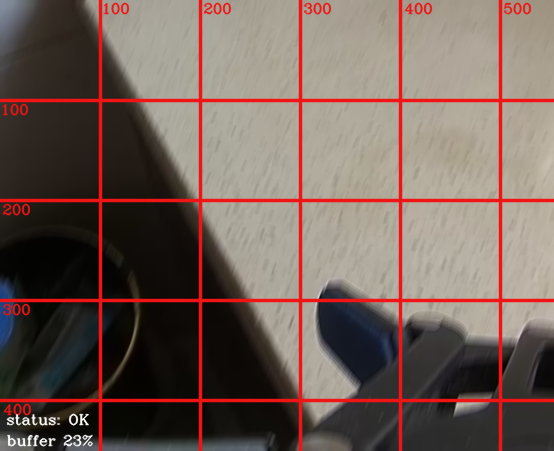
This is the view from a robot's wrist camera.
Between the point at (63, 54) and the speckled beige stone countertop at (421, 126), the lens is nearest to the speckled beige stone countertop at (421, 126).
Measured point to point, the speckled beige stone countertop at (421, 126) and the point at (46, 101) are 0.388m apart.
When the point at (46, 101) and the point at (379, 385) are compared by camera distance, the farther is the point at (46, 101).
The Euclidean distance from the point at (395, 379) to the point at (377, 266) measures 0.139m.
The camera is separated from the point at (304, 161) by 0.252m.
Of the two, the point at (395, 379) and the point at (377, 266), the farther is the point at (377, 266).
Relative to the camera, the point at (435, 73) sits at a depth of 0.288m.
